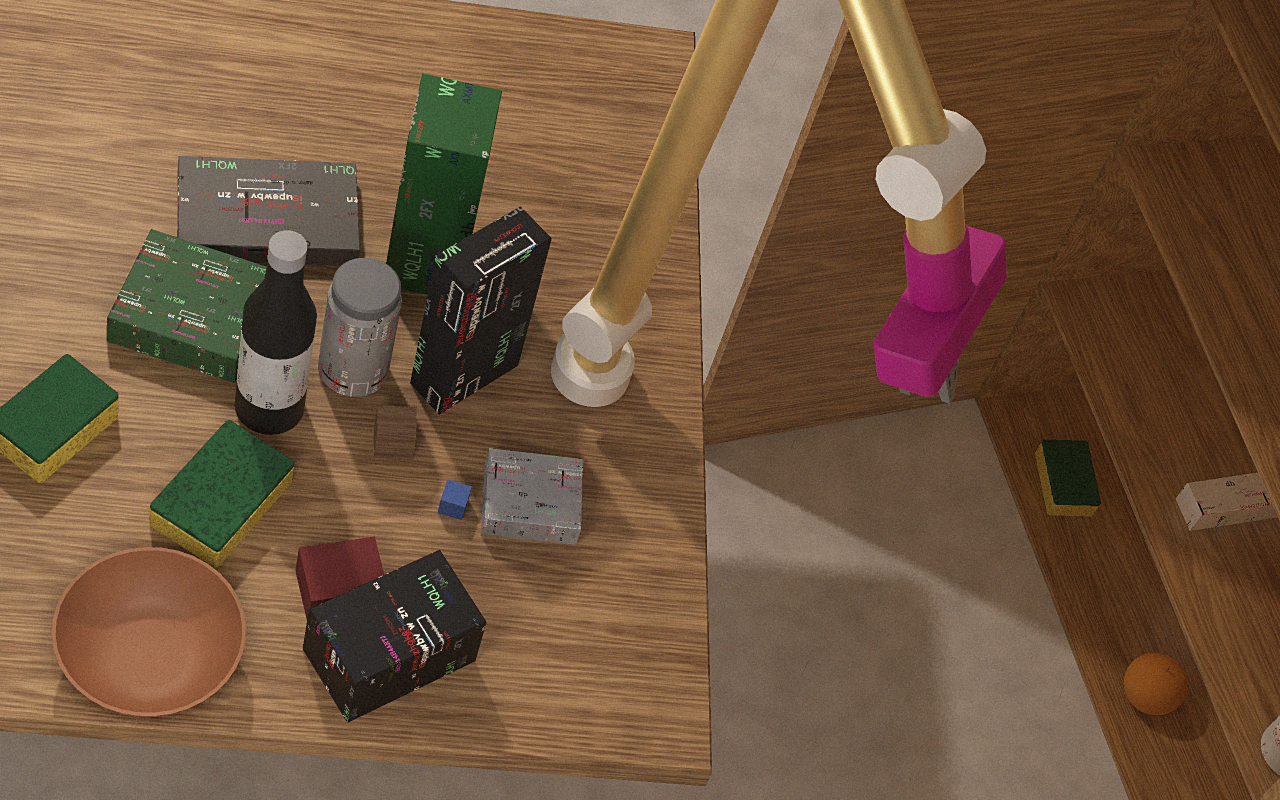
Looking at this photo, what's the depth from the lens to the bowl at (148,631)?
6 ft
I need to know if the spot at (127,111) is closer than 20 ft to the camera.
Yep
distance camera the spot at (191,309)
7 ft
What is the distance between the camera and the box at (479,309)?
7 ft
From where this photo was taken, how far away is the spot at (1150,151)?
9 ft
